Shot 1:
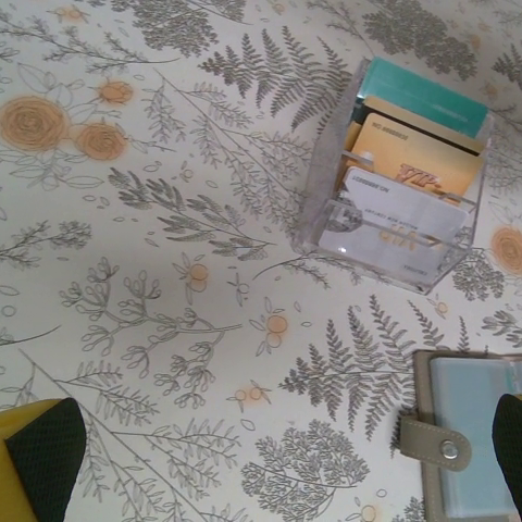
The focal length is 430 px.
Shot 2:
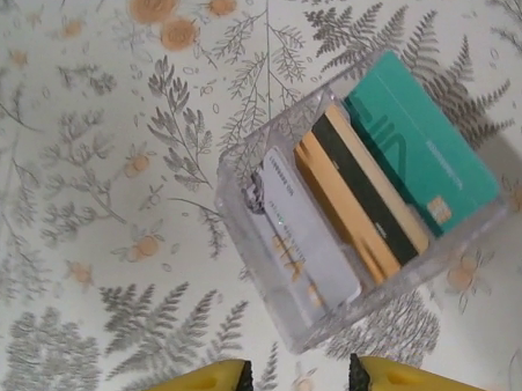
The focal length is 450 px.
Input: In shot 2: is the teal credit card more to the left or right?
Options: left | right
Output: right
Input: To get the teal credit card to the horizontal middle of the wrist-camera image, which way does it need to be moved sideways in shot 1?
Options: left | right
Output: left
